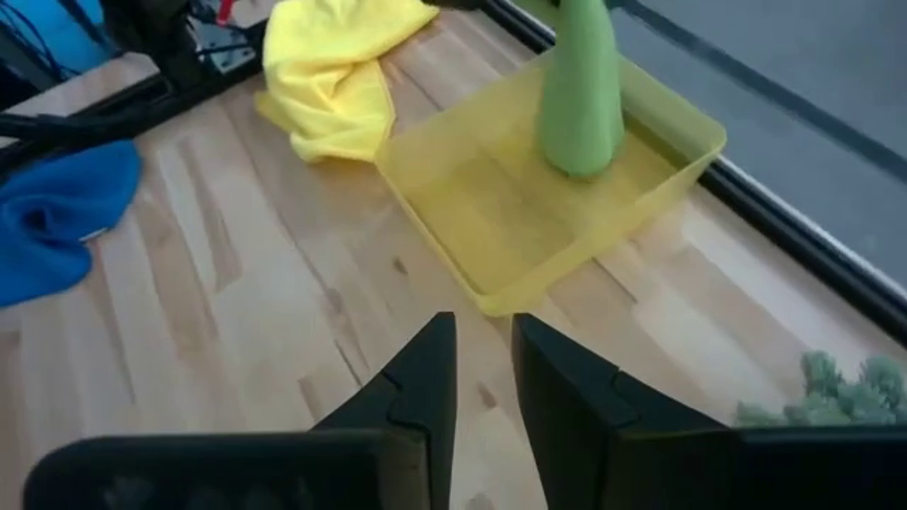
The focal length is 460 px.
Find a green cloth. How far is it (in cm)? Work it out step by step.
Location: (581, 121)
Opposite edges: (543, 88), (618, 88)
Apparent size = 618 − 543 = 75 px
Actual size ≈ 6.3 cm
Depth = focal length × actual size / apparent size = 460 × 6.3 / 75 = 38.6 cm
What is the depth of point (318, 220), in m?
0.476
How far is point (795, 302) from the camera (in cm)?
36.9
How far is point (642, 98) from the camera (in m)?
0.443
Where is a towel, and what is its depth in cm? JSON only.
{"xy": [67, 197], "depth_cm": 51.6}
